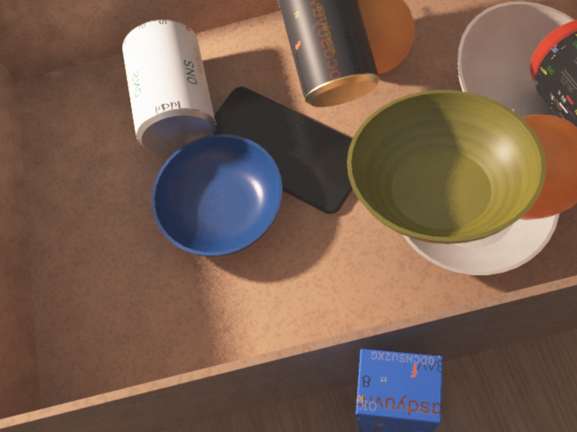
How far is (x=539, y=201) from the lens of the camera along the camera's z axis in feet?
1.558

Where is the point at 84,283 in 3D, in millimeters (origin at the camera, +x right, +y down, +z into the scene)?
(-189, 63, 609)

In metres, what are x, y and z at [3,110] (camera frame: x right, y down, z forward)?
(-0.284, -0.105, 0.651)

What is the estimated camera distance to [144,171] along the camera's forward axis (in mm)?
647

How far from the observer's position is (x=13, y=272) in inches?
22.95

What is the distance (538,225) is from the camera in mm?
563

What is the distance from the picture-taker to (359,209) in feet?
1.987

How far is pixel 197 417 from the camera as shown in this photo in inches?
20.81

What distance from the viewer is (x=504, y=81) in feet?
1.986

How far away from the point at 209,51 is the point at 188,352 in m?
0.316

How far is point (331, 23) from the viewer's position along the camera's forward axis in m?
0.538

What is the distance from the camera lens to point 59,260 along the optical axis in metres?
0.621

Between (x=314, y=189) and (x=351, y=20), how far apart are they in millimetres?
154

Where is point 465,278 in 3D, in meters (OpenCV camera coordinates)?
(0.152, 0.053, 0.570)
